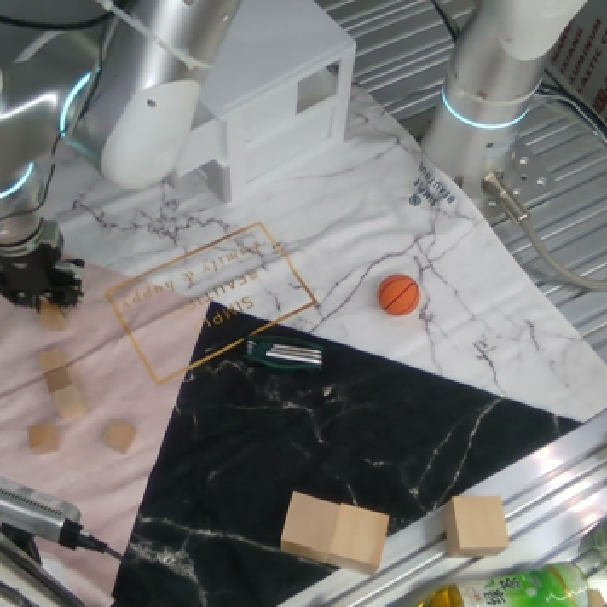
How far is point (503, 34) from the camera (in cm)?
93.9
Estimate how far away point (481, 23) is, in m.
0.963
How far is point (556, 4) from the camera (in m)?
0.903
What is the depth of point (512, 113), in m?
1.065
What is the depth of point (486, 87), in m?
1.023
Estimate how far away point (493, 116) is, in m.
1.064
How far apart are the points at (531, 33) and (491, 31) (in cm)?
4.7
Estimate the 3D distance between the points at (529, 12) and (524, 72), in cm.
11.2
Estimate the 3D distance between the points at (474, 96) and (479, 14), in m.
0.114
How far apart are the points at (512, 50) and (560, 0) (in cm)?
7.9
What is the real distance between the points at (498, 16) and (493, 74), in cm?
9.4
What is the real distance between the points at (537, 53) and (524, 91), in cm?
6.5
